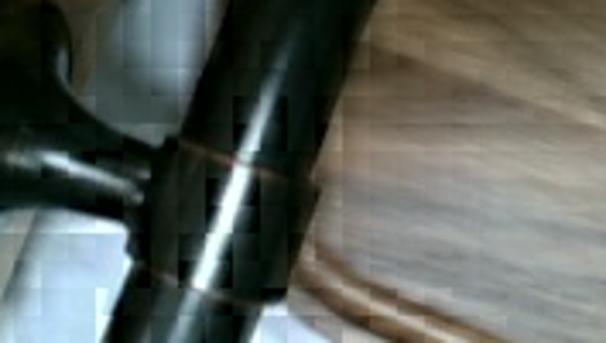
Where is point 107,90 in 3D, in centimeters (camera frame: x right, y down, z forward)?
(-4.7, -1.9, 25.3)

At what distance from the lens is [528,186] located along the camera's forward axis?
0.227 meters

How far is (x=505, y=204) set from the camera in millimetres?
228

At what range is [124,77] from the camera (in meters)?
0.252

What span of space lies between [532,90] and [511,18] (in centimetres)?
1.6

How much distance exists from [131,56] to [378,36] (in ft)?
0.199

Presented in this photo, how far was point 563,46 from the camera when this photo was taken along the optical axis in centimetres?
22.7

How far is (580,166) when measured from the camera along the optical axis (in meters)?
0.225

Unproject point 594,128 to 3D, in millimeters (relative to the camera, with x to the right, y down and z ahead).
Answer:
(63, -9, 225)

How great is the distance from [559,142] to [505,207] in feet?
0.060

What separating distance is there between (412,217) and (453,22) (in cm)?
4.4

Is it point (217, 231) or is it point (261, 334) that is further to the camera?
point (261, 334)

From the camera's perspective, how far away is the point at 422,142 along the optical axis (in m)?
0.231

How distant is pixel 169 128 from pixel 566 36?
0.094 metres

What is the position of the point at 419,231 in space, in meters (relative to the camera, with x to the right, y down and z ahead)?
(0.025, 0.013, 0.231)

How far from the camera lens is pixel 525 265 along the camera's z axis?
22.8 centimetres

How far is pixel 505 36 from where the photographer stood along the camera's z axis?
0.750 feet

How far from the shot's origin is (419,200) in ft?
0.759
